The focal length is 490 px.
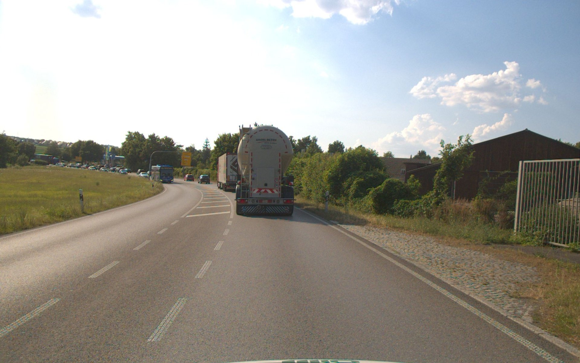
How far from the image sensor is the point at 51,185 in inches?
2028

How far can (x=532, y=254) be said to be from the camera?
11.8 metres

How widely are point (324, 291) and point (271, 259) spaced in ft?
9.33

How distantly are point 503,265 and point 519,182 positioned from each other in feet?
23.5

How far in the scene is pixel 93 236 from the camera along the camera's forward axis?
12847 mm

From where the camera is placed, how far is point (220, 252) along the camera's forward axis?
405 inches

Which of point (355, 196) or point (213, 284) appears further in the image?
point (355, 196)

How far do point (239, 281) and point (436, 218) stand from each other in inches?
560

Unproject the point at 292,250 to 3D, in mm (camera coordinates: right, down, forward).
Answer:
(-52, 1534, 10928)

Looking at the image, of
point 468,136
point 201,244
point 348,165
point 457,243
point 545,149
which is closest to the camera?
point 201,244

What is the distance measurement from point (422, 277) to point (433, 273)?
479 mm

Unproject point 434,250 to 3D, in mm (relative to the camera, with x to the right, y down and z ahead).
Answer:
(3370, 1636, 11749)

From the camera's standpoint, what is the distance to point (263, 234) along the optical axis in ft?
45.1

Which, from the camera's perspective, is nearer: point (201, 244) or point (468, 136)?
point (201, 244)

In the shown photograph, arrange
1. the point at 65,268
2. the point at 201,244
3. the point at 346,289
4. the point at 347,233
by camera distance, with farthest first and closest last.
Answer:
the point at 347,233 → the point at 201,244 → the point at 65,268 → the point at 346,289

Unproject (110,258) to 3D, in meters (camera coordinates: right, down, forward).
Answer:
(-3.49, 1.45, 9.23)

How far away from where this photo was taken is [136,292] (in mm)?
6567

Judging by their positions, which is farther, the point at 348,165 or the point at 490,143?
the point at 490,143

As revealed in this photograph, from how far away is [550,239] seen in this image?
14670mm

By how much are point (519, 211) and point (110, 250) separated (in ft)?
41.7

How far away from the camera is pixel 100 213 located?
2126cm

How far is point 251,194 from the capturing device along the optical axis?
20.7 metres

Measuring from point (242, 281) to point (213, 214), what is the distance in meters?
14.3
